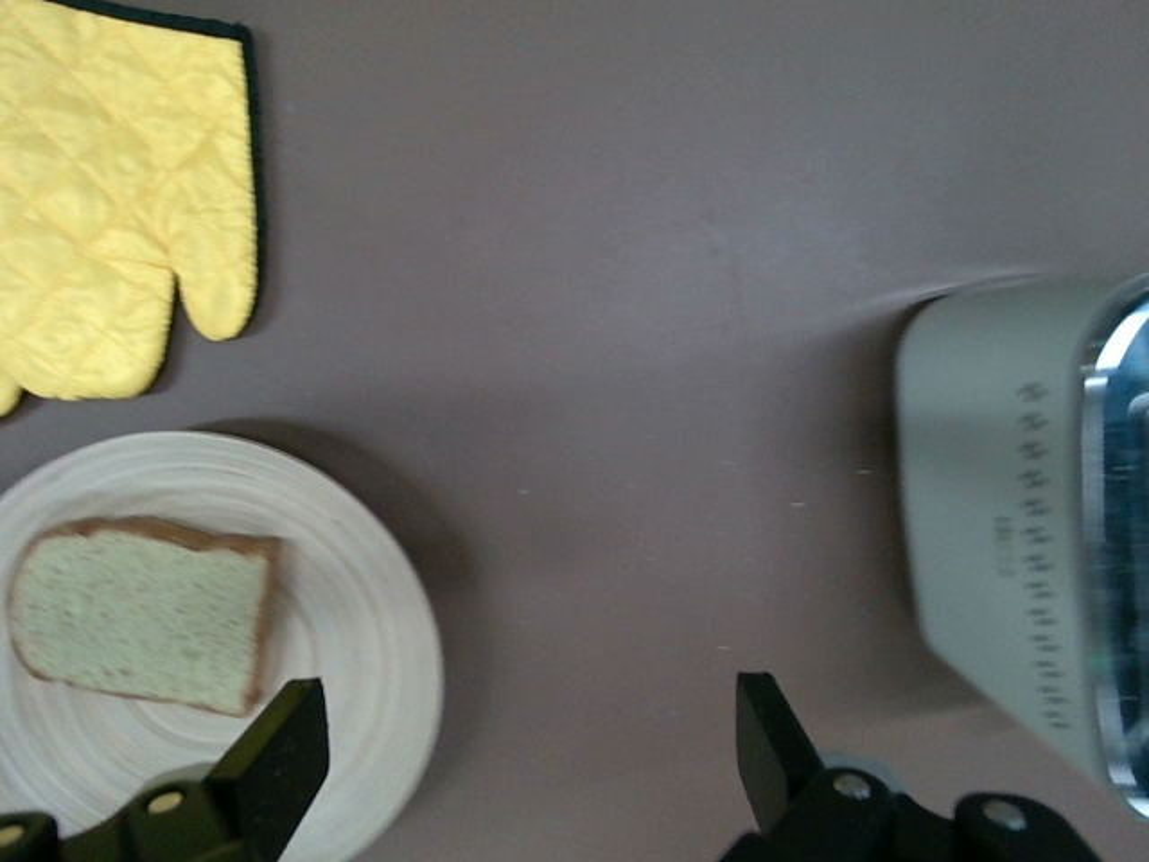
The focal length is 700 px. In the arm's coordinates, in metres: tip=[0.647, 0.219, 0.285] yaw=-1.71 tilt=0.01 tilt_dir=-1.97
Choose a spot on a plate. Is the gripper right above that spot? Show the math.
Plate: pixel (352, 624)
Where the gripper would land: (553, 473)
Error right in the image ≈ -0.127 m
Error up in the image ≈ -0.090 m
Image right, in the arm's axes = (cos(yaw), sin(yaw)) = (cos(-1.71), sin(-1.71)) = (-0.139, -0.990)
Image up, in the arm's axes = (-sin(yaw), cos(yaw)) = (0.990, -0.139)
Move = error right × image right + error up × image up = -0.127 × (-0.139, -0.990) + (-0.090) × (0.990, -0.139) = (-0.071, 0.138) m
New position = tip + move = (0.647, 0.219) + (-0.071, 0.138) = (0.576, 0.357) m
Distance to move = √((-0.071)² + 0.138²) = 0.155 m
Lined up (within 0.02 m)? 0.155 ≥ 0.02, so no
